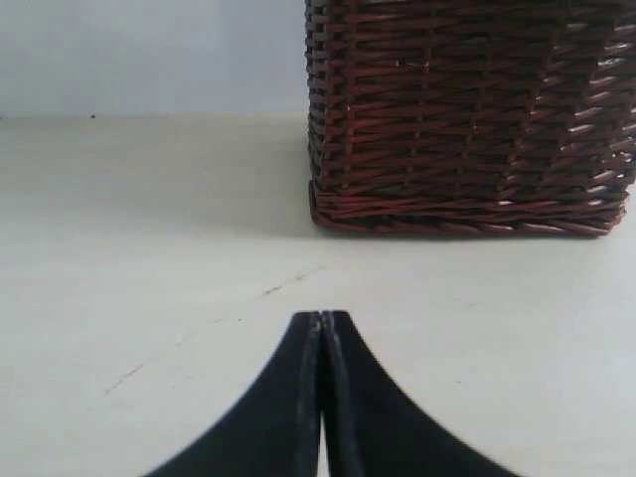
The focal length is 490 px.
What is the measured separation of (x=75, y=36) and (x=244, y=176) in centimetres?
29.7

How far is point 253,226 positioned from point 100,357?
17.3 cm

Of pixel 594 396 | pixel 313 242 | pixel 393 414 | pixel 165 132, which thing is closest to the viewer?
pixel 393 414

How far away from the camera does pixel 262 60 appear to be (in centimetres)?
63.8

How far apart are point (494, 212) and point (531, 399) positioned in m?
0.164

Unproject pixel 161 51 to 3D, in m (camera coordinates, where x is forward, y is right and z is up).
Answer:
(0.627, -0.197, 0.211)

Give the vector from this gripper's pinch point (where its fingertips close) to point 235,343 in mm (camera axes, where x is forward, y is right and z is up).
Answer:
(217, -58, -55)

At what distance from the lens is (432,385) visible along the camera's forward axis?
0.309m

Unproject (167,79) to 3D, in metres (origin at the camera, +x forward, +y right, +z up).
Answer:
(0.648, -0.196, 0.181)

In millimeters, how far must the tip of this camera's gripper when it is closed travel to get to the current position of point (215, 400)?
208

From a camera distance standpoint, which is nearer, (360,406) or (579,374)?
(360,406)

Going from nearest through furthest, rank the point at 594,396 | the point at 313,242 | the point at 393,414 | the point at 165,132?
the point at 393,414 < the point at 594,396 < the point at 313,242 < the point at 165,132

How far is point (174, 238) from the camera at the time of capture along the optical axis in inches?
17.22

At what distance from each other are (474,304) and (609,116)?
0.172 m

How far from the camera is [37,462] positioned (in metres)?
0.270

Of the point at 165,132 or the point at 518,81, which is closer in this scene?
the point at 518,81

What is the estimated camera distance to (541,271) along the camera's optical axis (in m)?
0.398

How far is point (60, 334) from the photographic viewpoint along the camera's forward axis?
345 mm

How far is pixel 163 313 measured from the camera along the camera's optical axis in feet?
1.185

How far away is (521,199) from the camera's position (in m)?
0.412

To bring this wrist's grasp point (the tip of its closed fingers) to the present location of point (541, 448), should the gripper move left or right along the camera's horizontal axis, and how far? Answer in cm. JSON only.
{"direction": "right", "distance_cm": 12.3}

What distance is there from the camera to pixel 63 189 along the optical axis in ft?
1.674

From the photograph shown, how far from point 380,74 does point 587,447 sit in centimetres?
26.4

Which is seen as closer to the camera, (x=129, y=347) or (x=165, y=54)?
(x=129, y=347)

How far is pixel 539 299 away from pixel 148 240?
0.326 meters

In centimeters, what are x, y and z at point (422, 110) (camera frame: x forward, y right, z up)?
(36.2, 7.9, 7.8)

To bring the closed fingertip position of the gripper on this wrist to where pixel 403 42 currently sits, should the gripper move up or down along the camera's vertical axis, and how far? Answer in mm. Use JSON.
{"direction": "up", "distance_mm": 151}
